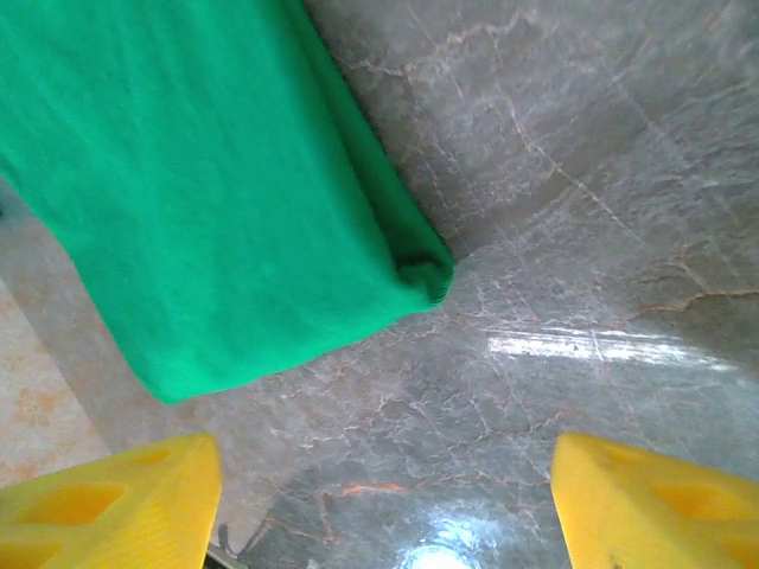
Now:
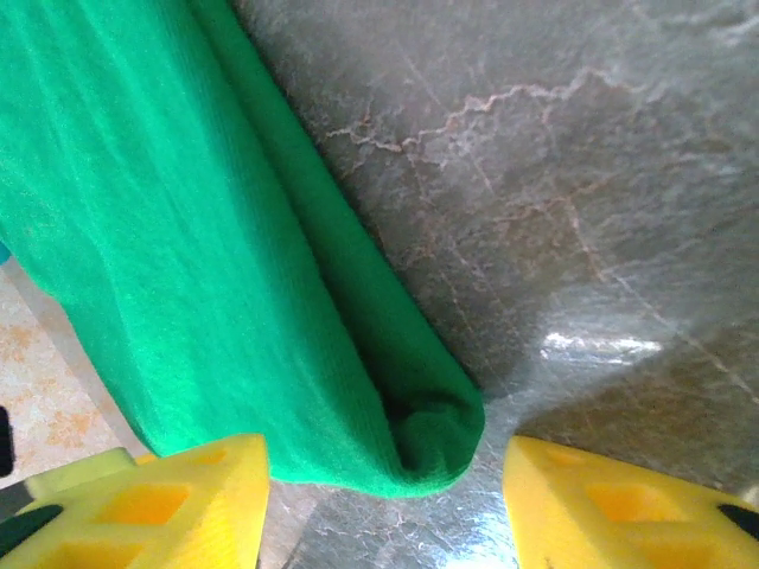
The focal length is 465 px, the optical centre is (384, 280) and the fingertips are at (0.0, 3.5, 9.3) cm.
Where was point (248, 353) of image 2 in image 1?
[275, 239]
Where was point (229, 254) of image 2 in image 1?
[273, 150]
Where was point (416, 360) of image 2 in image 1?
[408, 228]
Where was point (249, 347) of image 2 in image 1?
[278, 233]
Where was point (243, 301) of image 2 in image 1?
[279, 190]
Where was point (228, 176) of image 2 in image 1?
[288, 83]
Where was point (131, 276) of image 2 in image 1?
[173, 190]
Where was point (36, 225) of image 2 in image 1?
[60, 170]
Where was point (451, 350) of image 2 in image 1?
[431, 224]
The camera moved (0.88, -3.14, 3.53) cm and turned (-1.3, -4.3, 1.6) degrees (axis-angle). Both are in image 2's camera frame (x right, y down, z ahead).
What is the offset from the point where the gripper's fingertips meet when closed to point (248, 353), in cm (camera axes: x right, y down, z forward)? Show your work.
In image 1: (275, 239)
Lens distortion: small
Corrected for the turn = (275, 239) rotated by (1.3, 4.3, -1.6) degrees = (310, 232)
Shift in y = 232 - 353 = -121 px
Pixels from centre = 232 - 280 = -48 px
Depth = (focal length * move down - pixels from centre * move ahead) / shift = (465 * (-3.14) - (-48) * 3.53) / (-121) = (-1460.1 - (-169.44)) / (-121) = -1290.66 / (-121) = 10.7 cm
Right of the camera = (x - centre x) * depth / focal length = (248 - 384) * 10.7 / 465 = -3.1 cm
Down from the camera = (y - centre y) * depth / focal length = (353 - 280) * 10.7 / 465 = 1.7 cm
Offset = (right, down, depth) - fingertips = (-3.1, 1.7, 10.7) - (0.0, 3.5, 9.3) = (-3.1, -1.8, 1.4) cm
Would closing now pinch that exact spot? no
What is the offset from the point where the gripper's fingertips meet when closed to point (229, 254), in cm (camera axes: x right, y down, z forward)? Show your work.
In image 1: (273, 150)
Lens distortion: small
Corrected for the turn = (273, 150) rotated by (1.3, 4.3, -1.6) degrees = (305, 143)
Shift in y = 143 - 254 = -111 px
Pixels from centre = 143 - 280 = -137 px
Depth = (focal length * move down - pixels from centre * move ahead) / shift = (465 * (-3.14) - (-137) * 3.53) / (-111) = (-1460.1 - (-483.61)) / (-111) = -976.49 / (-111) = 8.8 cm
Right of the camera = (x - centre x) * depth / focal length = (229 - 384) * 8.8 / 465 = -2.9 cm
Down from the camera = (y - centre y) * depth / focal length = (254 - 280) * 8.8 / 465 = -0.5 cm
Offset = (right, down, depth) - fingertips = (-2.9, -0.5, 8.8) - (0.0, 3.5, 9.3) = (-2.9, -4.0, -0.5) cm
Would closing now pinch that exact spot? no
